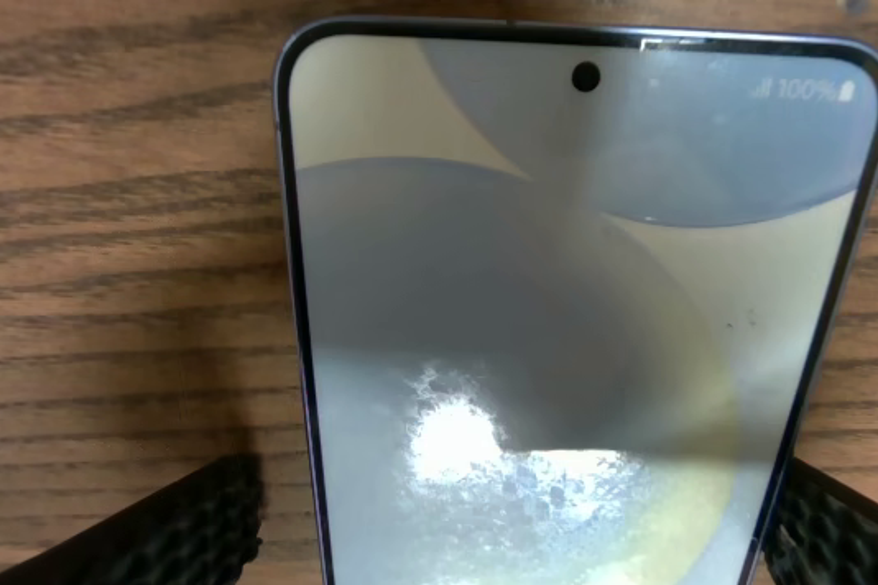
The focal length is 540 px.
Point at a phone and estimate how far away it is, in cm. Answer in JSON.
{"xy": [579, 191], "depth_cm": 6.7}
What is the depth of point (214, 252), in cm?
8.0
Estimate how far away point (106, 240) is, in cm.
8.0
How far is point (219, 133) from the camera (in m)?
0.074
